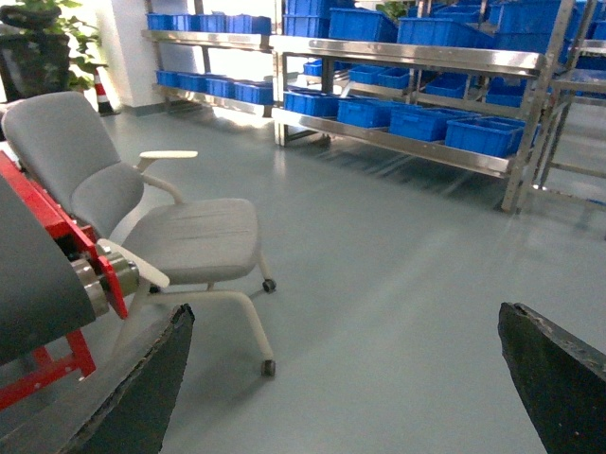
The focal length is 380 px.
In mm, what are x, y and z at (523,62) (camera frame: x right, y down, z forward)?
(1060, -862, 1881)

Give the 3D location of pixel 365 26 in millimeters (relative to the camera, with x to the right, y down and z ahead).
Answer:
(345, -1316, 2372)

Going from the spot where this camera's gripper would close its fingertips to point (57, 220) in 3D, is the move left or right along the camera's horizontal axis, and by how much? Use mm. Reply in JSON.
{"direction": "left", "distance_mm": 407}

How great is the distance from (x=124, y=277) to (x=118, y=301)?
0.111 feet

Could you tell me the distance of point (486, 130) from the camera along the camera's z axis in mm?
2155

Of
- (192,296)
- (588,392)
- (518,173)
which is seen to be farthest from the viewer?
(518,173)

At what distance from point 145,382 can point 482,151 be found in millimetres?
2422

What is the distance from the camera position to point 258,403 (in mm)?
1212

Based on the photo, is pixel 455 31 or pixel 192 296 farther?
pixel 455 31

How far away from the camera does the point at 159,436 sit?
0.084 m

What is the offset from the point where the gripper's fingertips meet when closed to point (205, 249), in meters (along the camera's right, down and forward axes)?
(-0.325, 0.019, 1.060)

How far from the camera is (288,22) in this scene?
2.751 metres

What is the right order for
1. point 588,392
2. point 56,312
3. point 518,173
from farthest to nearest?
point 518,173
point 56,312
point 588,392

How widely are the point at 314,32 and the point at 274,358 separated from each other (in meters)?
2.253

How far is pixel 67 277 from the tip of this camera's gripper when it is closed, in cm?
50.5

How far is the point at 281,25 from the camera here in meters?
2.902

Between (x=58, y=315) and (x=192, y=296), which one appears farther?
(x=192, y=296)

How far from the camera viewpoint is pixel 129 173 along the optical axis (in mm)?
1287

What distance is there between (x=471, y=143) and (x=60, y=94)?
6.638 feet

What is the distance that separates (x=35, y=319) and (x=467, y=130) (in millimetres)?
2278

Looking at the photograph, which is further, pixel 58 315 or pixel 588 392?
pixel 58 315

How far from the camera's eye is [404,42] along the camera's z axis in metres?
2.298

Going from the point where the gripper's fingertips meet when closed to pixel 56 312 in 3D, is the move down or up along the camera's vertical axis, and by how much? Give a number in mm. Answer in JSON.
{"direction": "down", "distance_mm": 72}

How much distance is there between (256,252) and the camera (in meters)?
1.173

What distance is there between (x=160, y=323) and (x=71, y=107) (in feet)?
4.266

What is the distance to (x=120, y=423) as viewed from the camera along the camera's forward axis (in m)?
0.068

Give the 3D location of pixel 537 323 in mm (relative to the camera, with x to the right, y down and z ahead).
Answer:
(54, 21, 90)
